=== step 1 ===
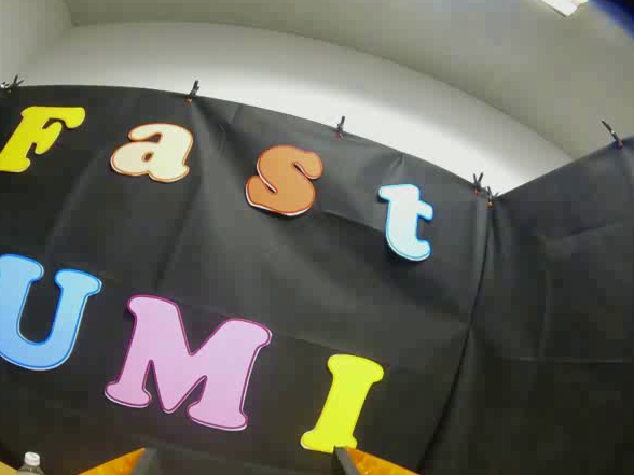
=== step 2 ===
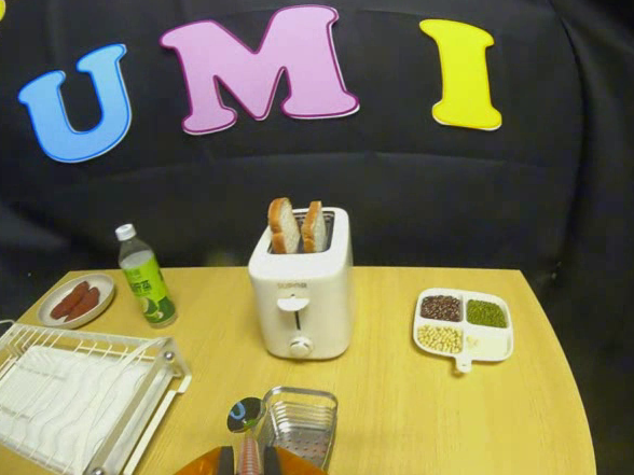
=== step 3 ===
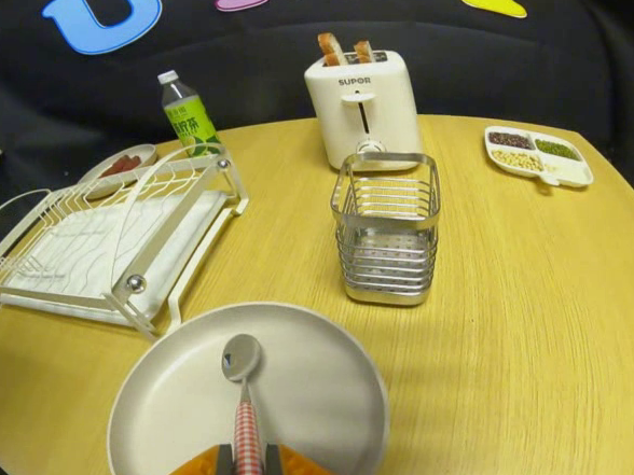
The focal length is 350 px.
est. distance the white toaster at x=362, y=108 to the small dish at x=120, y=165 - 57.1 cm
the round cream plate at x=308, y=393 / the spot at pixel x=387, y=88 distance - 35.8 cm
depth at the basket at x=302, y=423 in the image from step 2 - 33.6 cm
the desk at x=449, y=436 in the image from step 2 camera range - 32.8 cm
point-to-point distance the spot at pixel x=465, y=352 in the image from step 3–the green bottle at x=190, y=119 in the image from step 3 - 50.9 cm
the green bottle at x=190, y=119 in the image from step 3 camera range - 50.3 cm
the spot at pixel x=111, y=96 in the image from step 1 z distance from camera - 95.8 cm
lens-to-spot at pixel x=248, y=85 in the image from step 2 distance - 63.1 cm
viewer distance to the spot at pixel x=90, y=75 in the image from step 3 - 69.0 cm
